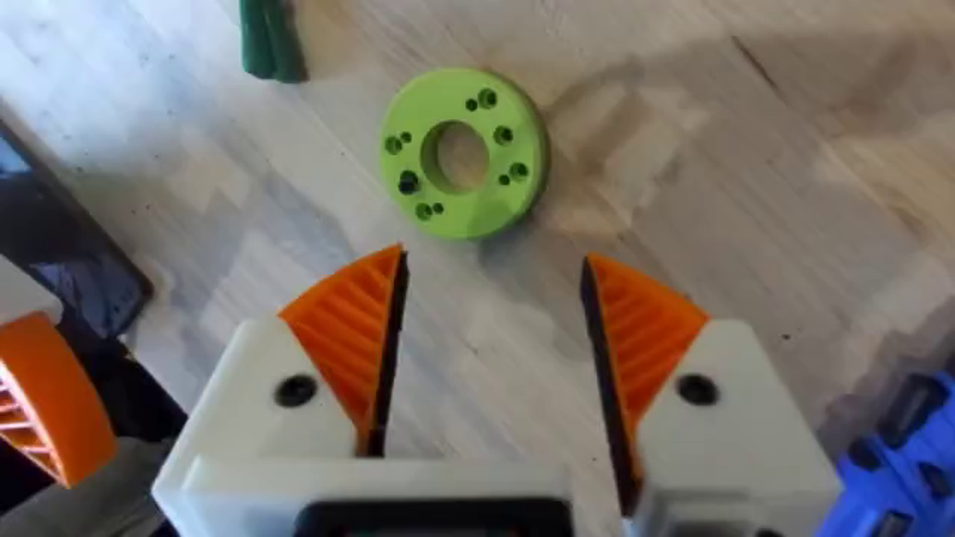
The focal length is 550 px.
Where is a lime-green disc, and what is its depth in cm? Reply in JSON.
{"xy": [452, 96], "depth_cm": 26.8}
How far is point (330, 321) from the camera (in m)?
0.175
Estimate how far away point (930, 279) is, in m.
0.245
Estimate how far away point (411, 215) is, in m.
0.293
